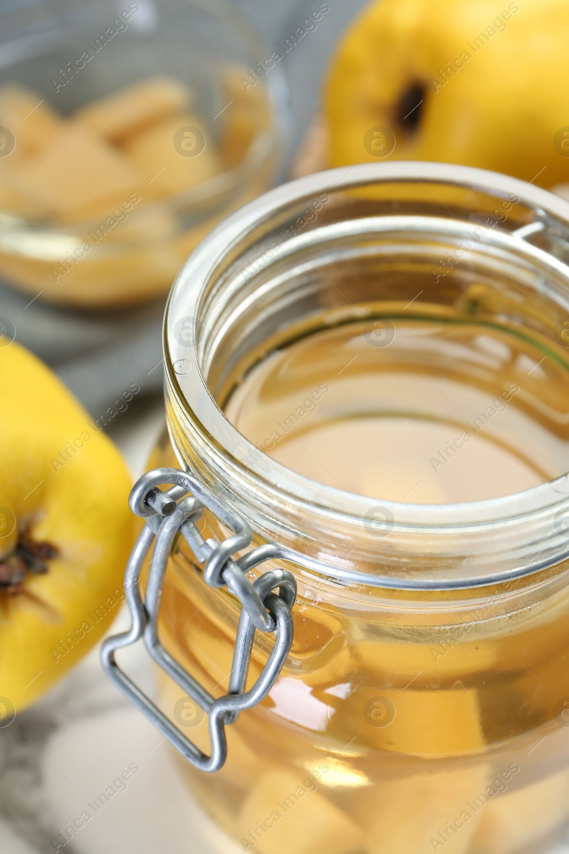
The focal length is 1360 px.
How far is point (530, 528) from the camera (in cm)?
22.5
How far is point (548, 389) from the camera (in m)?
0.304
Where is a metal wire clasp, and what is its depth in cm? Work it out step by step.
Location: (216, 575)
Edges: (180, 470), (221, 765)
Span in the image = √((221 − 180)² + (765 − 470)²) = 298 px
Real span ≈ 5.2 cm
Distance = focal length × real span ÷ span in the image = 1360 × 5.2 ÷ 298 = 23.7 cm
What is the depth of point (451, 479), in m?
0.294
